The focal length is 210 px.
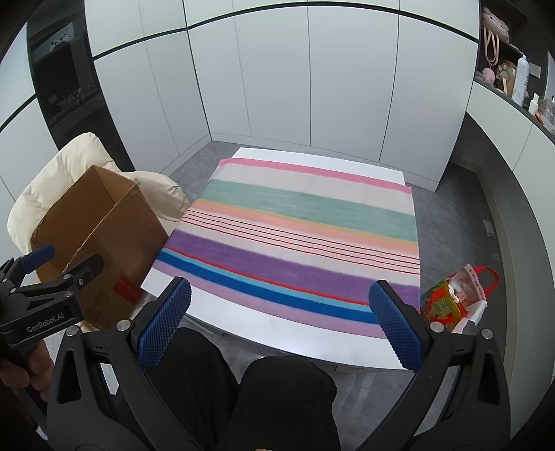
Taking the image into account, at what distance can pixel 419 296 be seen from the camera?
32.5 centimetres

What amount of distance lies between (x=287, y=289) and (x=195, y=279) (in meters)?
0.18

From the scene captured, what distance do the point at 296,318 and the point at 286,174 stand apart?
1.267 feet

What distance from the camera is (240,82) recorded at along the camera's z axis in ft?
3.97

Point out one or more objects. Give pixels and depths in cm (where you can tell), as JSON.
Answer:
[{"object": "shelf", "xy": [496, 88]}, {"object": "white table", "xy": [278, 340], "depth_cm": 30.7}, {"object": "striped cloth", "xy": [298, 236], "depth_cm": 44.3}]

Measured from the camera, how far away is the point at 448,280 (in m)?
0.51

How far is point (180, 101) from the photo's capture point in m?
1.27

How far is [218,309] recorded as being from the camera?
1.138ft

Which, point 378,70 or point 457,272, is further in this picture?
point 378,70

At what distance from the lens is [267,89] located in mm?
1186

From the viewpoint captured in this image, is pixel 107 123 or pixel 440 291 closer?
pixel 440 291

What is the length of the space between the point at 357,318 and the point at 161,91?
5.147 feet

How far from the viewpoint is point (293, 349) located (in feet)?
0.97

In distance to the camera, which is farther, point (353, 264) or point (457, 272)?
point (457, 272)

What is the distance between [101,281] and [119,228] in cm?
11.6

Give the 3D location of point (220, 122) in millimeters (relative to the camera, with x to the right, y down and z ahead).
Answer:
(-466, -769, 1552)

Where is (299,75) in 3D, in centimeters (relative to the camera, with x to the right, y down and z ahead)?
(12.5, -82.5, 103.1)

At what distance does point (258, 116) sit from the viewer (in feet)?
4.51
